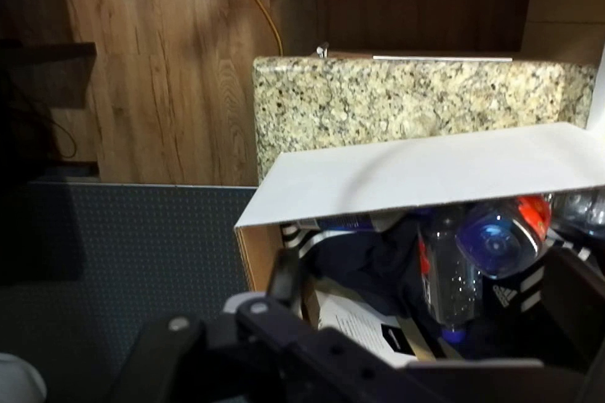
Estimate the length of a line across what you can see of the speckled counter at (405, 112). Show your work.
True size ≈ 44.7 cm
Edge pixels: (255, 120), (589, 104)
Apparent size = sqrt((589 - 255)^2 + (120 - 104)^2) = 334 px
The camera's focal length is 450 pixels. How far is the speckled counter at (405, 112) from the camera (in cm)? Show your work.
Depth = focal length * true size / apparent size = 450 * 44.7 / 334 = 60.2 cm
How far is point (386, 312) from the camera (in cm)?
58.5
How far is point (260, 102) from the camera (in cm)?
60.9
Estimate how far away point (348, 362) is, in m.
0.09
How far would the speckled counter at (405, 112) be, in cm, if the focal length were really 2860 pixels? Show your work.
Depth = focal length * true size / apparent size = 2860 * 44.7 / 334 = 382.8 cm
